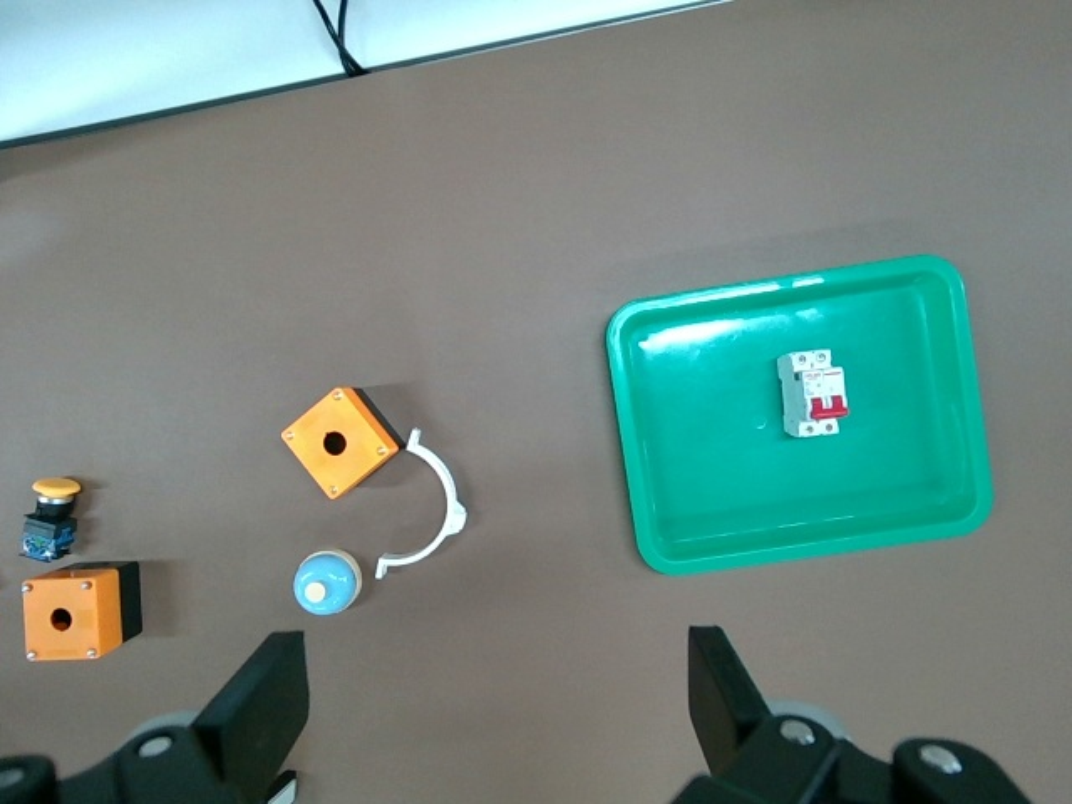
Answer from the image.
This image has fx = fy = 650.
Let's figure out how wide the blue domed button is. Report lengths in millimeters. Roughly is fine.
63 millimeters.

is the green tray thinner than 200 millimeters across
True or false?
False.

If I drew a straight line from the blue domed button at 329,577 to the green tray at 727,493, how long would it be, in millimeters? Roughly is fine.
397 millimeters.

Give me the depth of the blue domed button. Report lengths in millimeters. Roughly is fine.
625 millimeters.

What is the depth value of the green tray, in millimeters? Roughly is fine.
637 millimeters.

